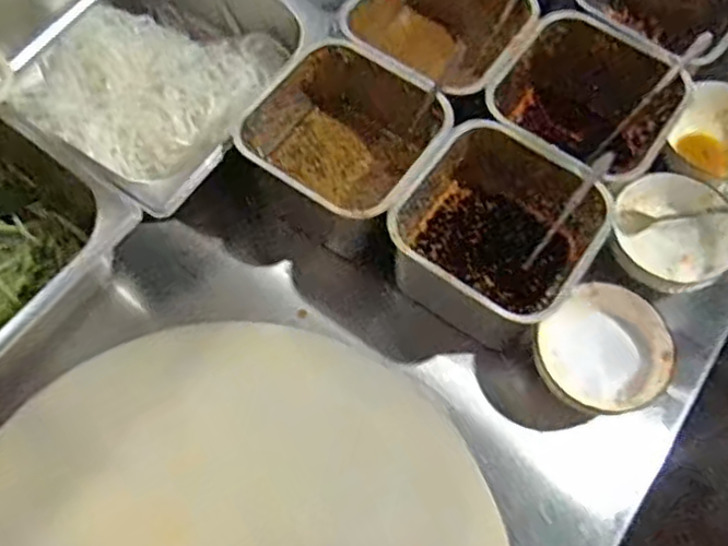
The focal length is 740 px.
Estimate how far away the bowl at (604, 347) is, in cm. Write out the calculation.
Edge pixels: (533, 347), (675, 348)
Physical span ~ 12.4 cm
Span in pixels = sqrt((675 - 533)**2 + (348 - 347)**2) = 142 px
Depth = focal length * physical span / span in pixels = 740 * 12.4 / 142 = 64.6 cm
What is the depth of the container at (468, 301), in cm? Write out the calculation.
Edge pixels: (553, 147), (439, 318)
Physical span ~ 18.3 cm
Span in pixels = sqrt((553 - 439)**2 + (318 - 147)**2) = 206 px
Depth = focal length * physical span / span in pixels = 740 * 18.3 / 206 = 65.7 cm
